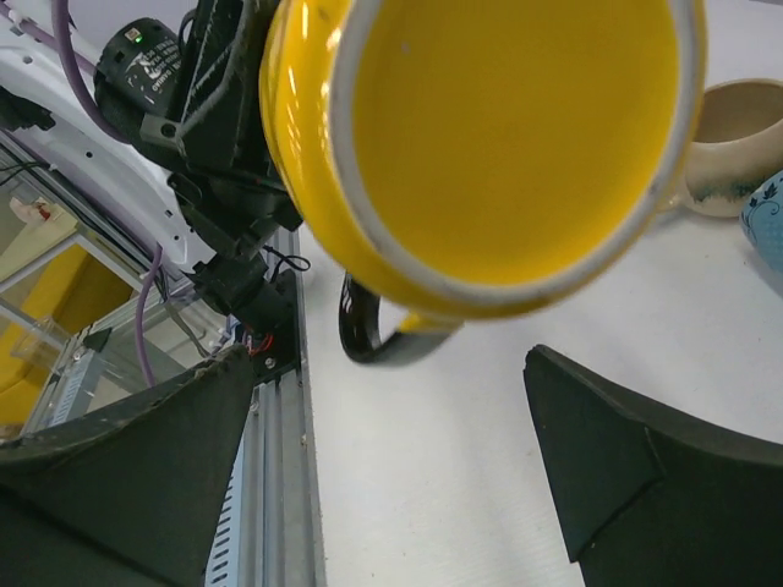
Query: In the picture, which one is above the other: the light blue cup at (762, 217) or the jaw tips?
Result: the light blue cup at (762, 217)
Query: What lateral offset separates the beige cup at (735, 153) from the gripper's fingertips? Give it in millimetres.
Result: 258 millimetres right
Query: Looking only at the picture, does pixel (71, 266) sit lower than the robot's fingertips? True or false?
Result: false
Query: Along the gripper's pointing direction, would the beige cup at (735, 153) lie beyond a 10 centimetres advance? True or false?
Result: true
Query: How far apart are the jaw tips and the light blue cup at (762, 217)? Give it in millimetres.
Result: 324 millimetres
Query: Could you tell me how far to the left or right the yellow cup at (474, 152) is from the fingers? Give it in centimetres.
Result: 1.5 centimetres right
